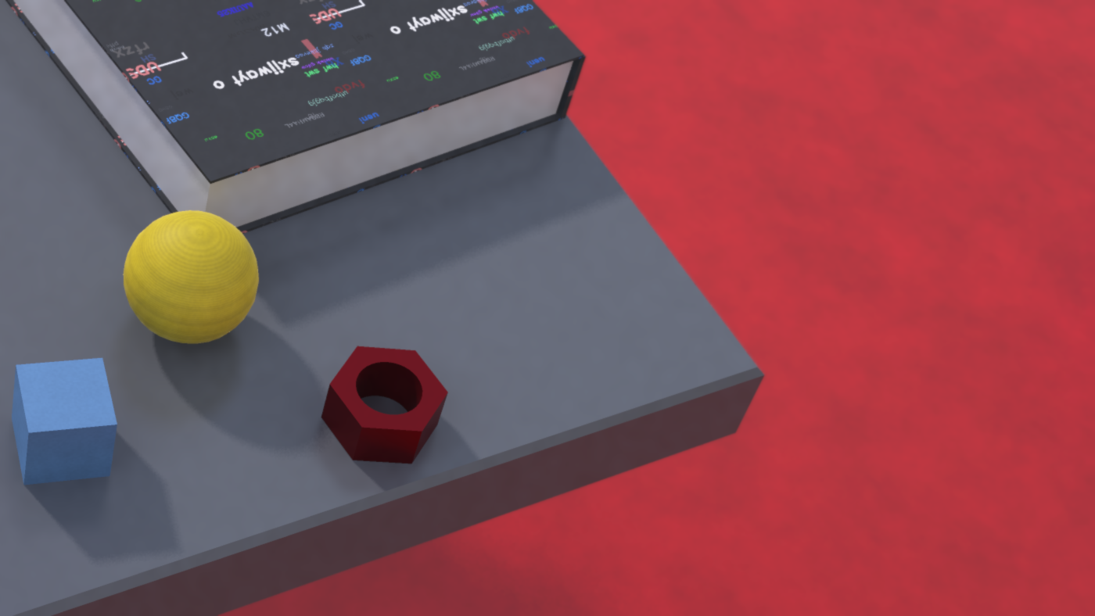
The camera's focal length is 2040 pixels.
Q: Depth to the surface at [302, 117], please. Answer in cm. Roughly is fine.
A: 54 cm
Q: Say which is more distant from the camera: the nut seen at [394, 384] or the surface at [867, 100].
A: The surface at [867, 100]
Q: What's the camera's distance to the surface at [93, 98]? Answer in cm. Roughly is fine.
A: 56 cm
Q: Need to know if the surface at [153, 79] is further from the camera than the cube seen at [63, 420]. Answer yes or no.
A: Yes
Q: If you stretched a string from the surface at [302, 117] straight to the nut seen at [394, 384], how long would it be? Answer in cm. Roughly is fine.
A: 8 cm
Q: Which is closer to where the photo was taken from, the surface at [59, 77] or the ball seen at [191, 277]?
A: The ball seen at [191, 277]
